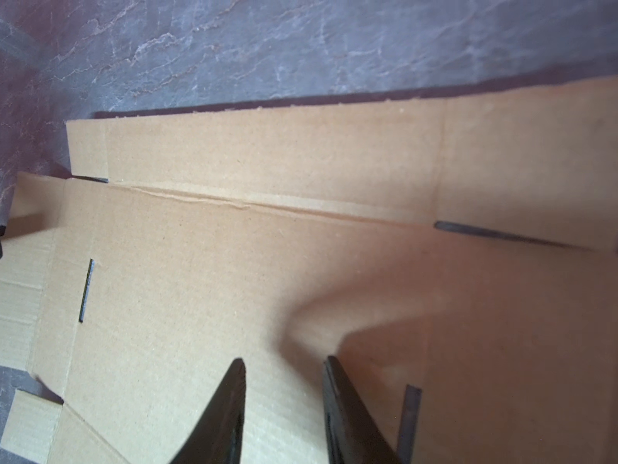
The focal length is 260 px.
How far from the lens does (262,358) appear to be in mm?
110

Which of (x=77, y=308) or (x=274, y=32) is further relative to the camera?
(x=77, y=308)

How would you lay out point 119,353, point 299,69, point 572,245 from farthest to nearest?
point 119,353 → point 299,69 → point 572,245

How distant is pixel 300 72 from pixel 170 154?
81 mm

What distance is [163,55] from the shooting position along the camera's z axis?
15.4 centimetres

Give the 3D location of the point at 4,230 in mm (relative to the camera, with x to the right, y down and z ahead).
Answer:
(-232, -1, 174)

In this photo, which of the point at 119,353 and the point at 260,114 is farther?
the point at 119,353

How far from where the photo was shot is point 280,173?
113 millimetres

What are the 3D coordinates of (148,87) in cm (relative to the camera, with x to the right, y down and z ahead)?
(-10.5, -8.8, 15.7)

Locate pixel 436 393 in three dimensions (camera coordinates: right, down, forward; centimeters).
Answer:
(3.9, 4.8, 8.9)

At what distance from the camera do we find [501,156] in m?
0.088

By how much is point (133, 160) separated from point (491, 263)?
180mm

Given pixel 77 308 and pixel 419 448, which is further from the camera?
pixel 77 308

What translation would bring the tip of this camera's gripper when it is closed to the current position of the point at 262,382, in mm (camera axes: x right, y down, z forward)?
(-8, 11, 14)

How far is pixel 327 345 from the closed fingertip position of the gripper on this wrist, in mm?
21

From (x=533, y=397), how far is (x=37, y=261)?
11.09 inches

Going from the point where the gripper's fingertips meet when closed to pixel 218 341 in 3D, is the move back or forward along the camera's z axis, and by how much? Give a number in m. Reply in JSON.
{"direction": "forward", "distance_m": 0.024}

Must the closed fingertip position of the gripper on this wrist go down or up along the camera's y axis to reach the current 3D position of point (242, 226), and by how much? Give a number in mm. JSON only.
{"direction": "up", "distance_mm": 51}

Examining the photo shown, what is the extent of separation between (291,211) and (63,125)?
0.225 m

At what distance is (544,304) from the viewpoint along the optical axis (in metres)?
0.081

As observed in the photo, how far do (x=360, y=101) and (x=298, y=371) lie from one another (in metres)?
0.104

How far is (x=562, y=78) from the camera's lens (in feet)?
0.283

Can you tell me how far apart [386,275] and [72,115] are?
0.259 metres

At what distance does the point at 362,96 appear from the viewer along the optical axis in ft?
0.351

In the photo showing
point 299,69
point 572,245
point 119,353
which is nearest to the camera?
point 572,245

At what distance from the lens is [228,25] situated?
136 mm

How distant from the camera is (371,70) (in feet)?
0.350
